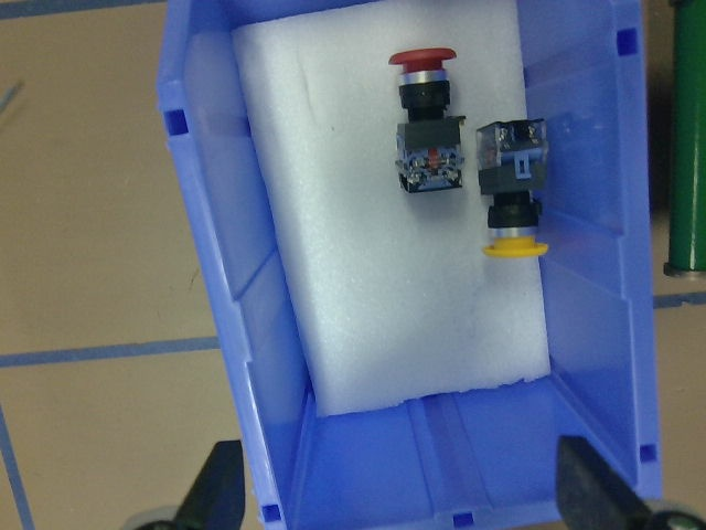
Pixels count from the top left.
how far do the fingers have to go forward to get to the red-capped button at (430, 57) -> ~138 millimetres
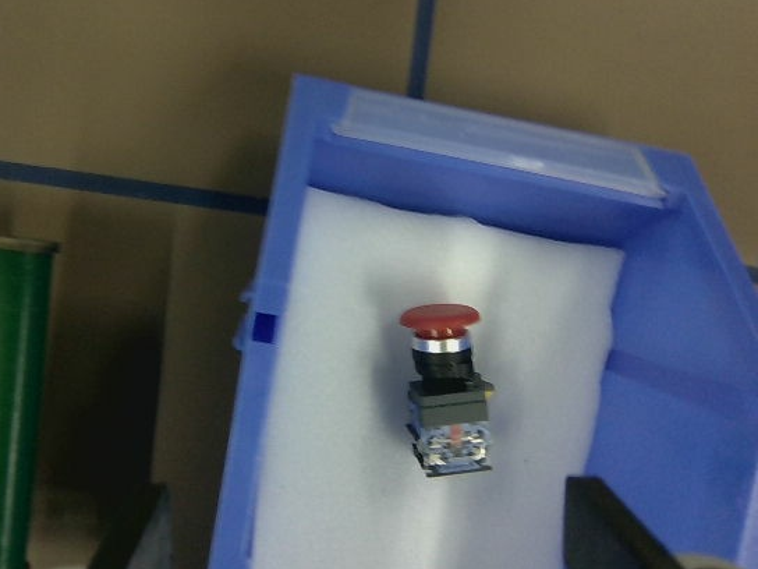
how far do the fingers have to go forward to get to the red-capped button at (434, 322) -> ~146 millimetres
